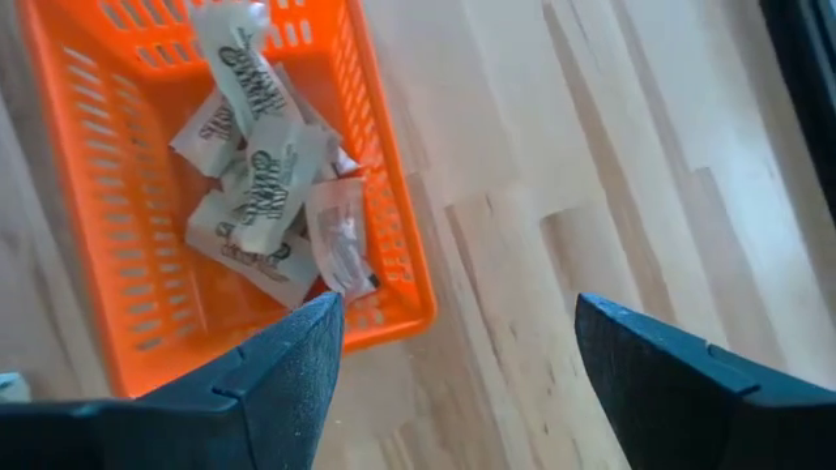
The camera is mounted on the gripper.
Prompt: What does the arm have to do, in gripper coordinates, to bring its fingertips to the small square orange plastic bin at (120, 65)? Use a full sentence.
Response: Using the gripper's own axes, the move from the fingertips to the small square orange plastic bin at (120, 65) is 0.141 m left, 0.061 m up and 0.099 m forward.

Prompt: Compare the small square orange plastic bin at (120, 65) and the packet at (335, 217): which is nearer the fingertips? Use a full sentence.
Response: Among the small square orange plastic bin at (120, 65) and the packet at (335, 217), the end effector's fingertips are closer to the packet.

